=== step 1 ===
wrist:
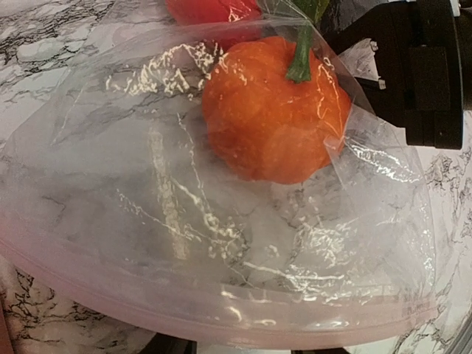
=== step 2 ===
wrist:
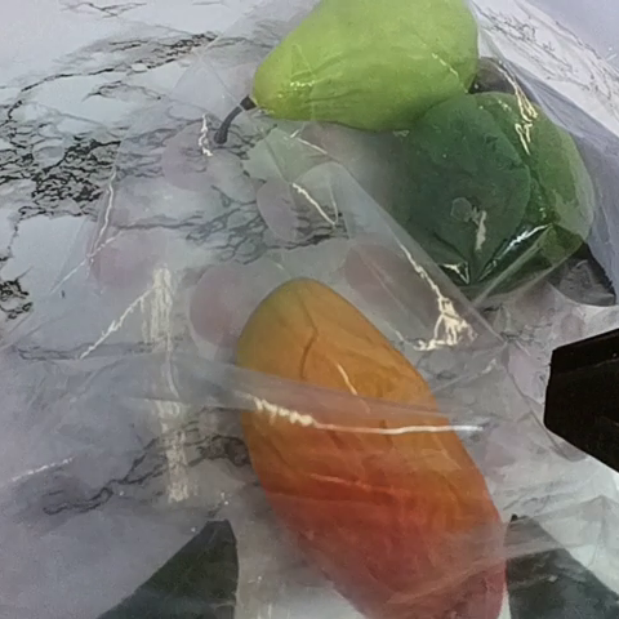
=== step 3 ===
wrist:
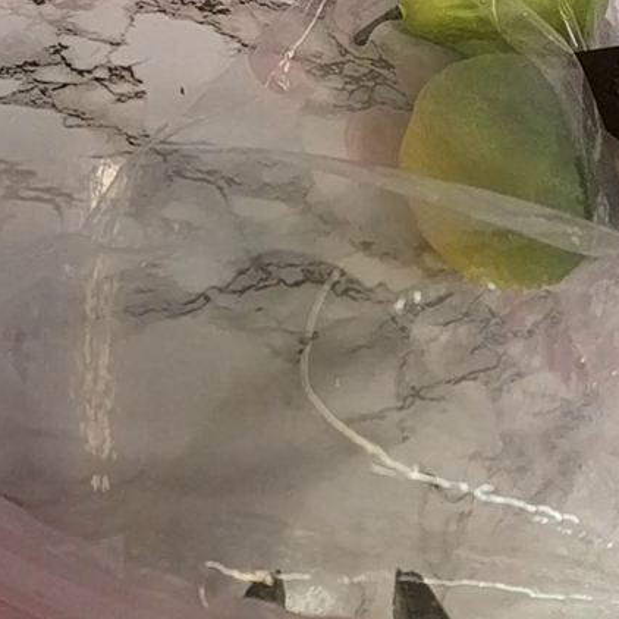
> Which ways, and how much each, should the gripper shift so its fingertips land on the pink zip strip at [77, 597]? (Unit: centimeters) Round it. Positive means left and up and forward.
[+6, +0, -1]
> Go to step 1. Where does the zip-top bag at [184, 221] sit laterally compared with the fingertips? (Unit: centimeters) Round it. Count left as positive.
+3
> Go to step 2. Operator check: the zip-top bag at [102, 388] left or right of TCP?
left
